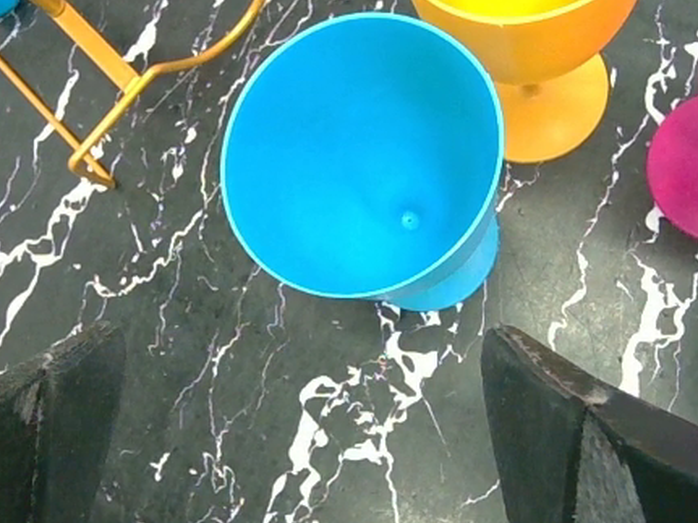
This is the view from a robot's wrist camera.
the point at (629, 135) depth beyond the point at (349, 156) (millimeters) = 70
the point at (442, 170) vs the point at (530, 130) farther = point at (530, 130)
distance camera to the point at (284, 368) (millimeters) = 370
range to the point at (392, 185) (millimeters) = 302
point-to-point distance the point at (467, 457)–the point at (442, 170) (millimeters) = 146
